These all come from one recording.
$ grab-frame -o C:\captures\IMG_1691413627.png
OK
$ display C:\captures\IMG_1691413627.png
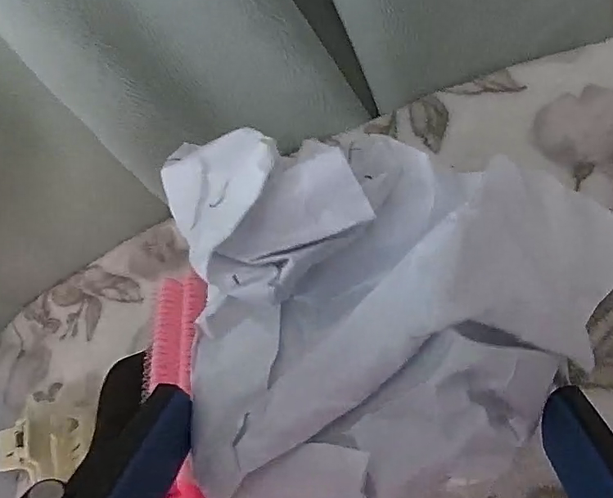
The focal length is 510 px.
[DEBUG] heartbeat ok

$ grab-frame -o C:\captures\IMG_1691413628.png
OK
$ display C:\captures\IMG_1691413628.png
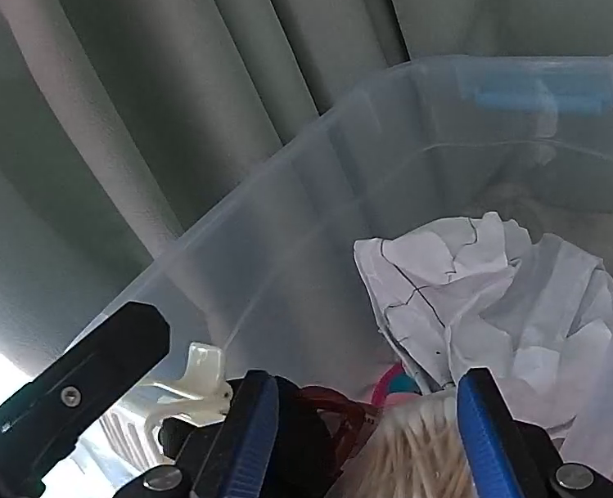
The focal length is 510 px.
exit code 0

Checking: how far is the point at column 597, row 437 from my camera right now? 10.2 cm
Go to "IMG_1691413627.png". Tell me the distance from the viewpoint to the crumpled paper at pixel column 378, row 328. 9.3 cm
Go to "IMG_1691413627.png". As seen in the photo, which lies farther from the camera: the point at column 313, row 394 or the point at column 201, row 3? the point at column 201, row 3
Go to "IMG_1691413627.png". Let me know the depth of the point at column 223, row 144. 10.6 cm
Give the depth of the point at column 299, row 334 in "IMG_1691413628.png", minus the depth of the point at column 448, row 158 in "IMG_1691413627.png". 9.6 cm
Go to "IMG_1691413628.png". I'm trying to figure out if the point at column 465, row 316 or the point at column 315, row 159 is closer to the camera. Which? the point at column 465, row 316
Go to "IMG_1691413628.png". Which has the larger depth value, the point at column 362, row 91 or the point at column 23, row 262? the point at column 362, row 91
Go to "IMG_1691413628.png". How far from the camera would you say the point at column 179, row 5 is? 26.3 cm
